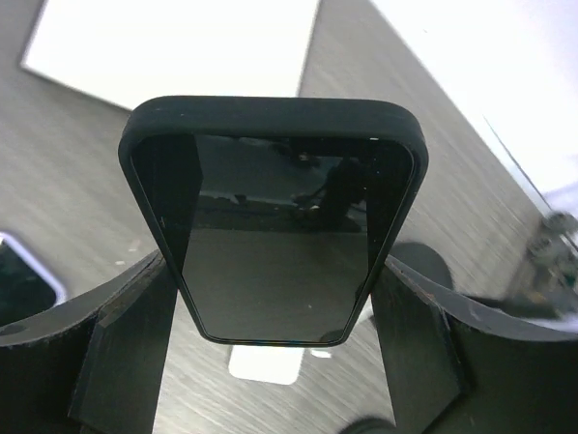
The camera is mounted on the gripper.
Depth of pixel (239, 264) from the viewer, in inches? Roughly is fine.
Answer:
around 5 in
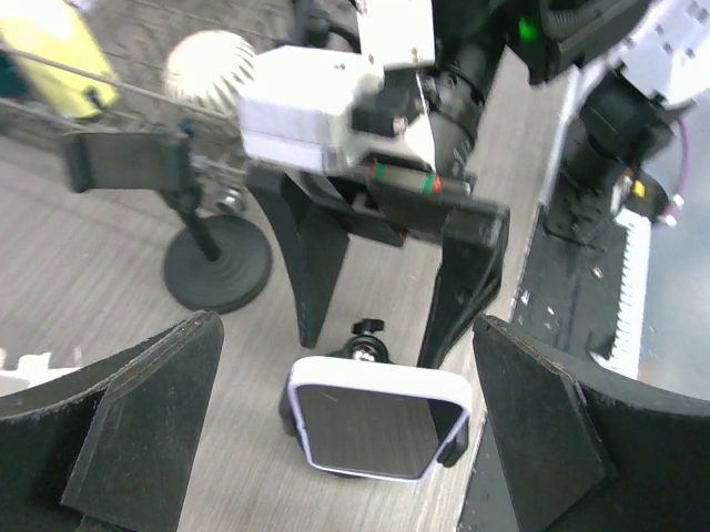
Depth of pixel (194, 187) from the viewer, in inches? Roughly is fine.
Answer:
around 12 in
